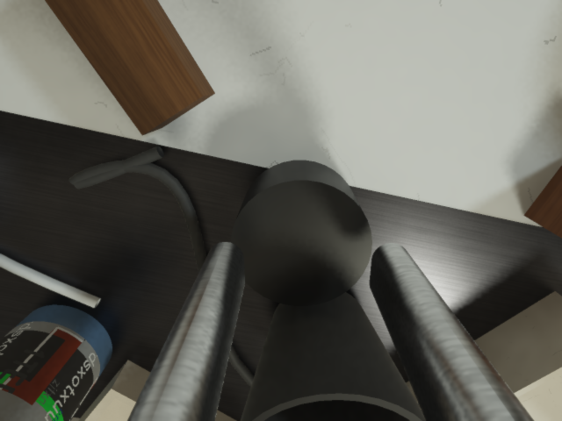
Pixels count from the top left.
Operator: how far away is the cup located at (327, 369) from the camera in this shot
Measure in millimetres. Tell me briefly.
Robot: Depth: 126 mm.
Operator: Is point (200, 134) nearer the camera than the cylinder located at (302, 234) is? Answer yes or no.
Robot: no
Operator: If you measured straight from the cup located at (327, 369) to the cylinder located at (302, 234) with a ruler, what would you get (millimetres)? Tell me briefly.
Robot: 53 mm or so.
Operator: please estimate depth for point (150, 256)
Measure in millimetres. Tell me briefly.
Robot: Around 191 mm.
Operator: the depth at the block located at (136, 57) (millimetres)? Tell me briefly.
Robot: Roughly 131 mm from the viewpoint.
Operator: what is distance of point (239, 405) to the camera
Measure in millimetres. Answer in a sentence.
Robot: The camera is 232 mm from point (239, 405).
Operator: Which is nearest the camera out of point (511, 298) and point (183, 107)? Answer in a sentence.
Robot: Point (183, 107) is nearer the lens.
Operator: How far into the scene is point (49, 207), counting from the camera (millimetres)? Answer in a sentence.
Robot: Point (49, 207) sits about 182 mm away.
